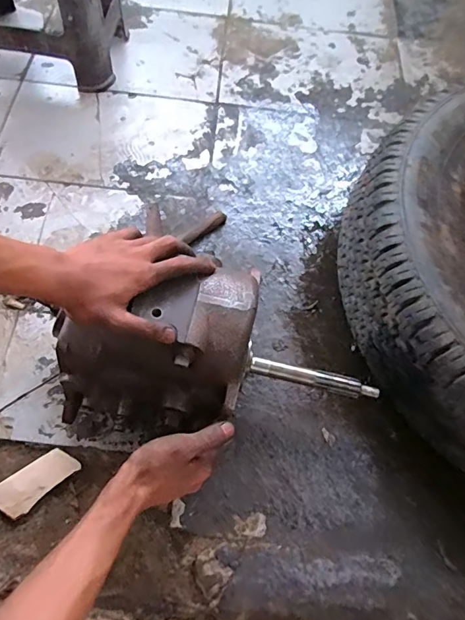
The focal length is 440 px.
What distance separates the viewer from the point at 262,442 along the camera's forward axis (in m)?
0.601

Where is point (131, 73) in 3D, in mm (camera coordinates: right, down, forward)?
(-216, -494, 894)

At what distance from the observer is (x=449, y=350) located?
0.514 m

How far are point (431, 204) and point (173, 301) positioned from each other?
37.1 centimetres

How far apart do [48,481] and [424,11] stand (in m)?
1.295

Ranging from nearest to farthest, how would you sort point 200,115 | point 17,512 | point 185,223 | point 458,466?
point 17,512 → point 458,466 → point 185,223 → point 200,115

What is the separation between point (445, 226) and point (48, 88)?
759 mm

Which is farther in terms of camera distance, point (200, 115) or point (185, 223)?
point (200, 115)

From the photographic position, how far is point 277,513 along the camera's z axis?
566 mm

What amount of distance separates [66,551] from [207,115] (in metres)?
0.781

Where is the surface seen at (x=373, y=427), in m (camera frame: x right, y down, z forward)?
(0.186, 0.158, 0.627)

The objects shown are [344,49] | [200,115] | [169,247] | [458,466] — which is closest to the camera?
[169,247]

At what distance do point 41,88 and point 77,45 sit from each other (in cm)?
12.2

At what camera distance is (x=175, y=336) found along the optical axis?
420mm

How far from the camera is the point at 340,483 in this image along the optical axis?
597mm

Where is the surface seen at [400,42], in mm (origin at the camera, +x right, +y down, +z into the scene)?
(376, -616, 1044)

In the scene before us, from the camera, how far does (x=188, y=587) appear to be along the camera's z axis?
522 mm

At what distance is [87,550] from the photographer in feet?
1.186

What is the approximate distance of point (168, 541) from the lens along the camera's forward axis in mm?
542

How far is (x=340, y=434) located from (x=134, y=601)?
0.327 meters

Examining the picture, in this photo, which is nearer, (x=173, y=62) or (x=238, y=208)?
(x=238, y=208)

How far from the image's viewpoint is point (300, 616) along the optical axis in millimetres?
513

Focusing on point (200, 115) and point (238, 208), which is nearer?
point (238, 208)
